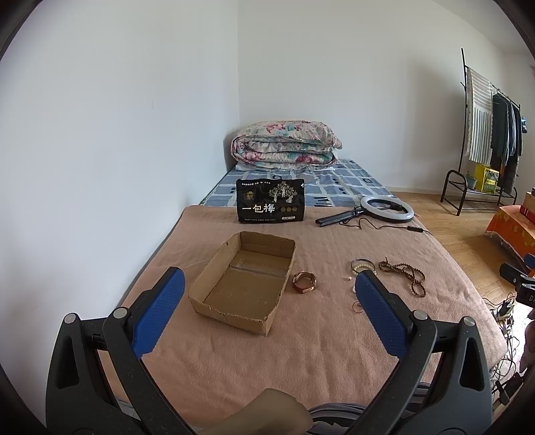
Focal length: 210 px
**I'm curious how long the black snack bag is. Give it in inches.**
9.1

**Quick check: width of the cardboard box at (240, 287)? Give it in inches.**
7.1

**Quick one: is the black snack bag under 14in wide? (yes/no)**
Yes.

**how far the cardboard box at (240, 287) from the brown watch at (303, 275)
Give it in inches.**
6.0

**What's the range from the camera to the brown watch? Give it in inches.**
18.8

